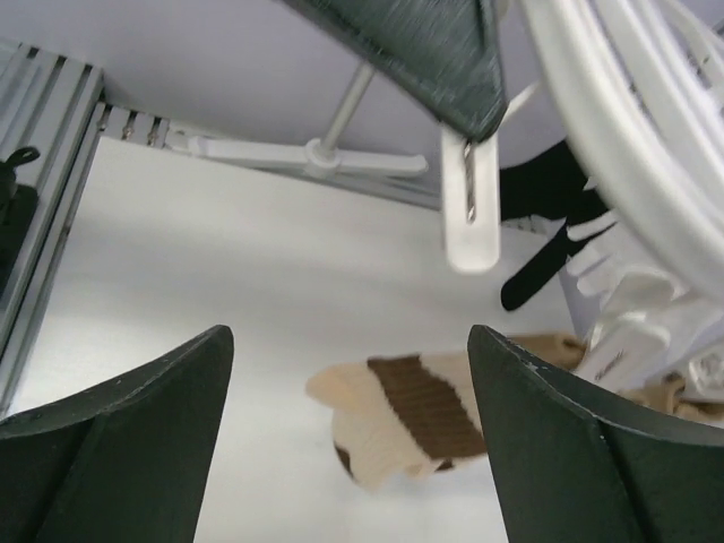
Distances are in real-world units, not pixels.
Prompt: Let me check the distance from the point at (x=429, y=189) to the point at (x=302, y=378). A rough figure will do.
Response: 398 mm

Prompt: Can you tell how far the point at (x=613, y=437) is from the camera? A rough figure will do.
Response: 67 mm

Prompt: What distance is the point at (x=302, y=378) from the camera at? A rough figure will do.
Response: 490 mm

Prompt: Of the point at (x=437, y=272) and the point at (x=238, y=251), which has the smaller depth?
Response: The point at (x=238, y=251)

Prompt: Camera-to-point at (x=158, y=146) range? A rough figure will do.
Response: 568 mm

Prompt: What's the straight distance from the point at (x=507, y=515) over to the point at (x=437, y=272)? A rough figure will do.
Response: 541 mm

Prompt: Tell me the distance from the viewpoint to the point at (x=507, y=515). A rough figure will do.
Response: 111 mm

